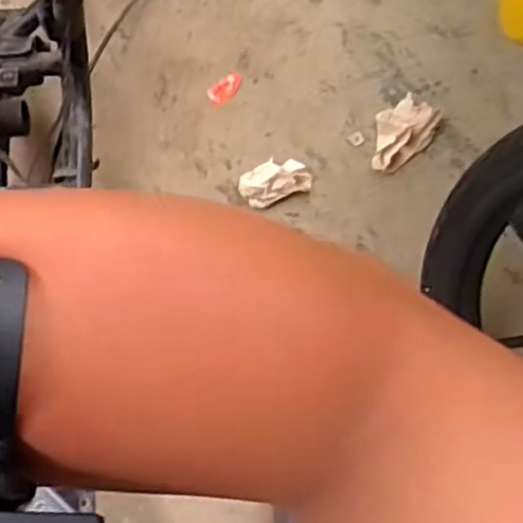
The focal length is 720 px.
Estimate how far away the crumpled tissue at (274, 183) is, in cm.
83.5
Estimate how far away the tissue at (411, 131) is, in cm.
85.3
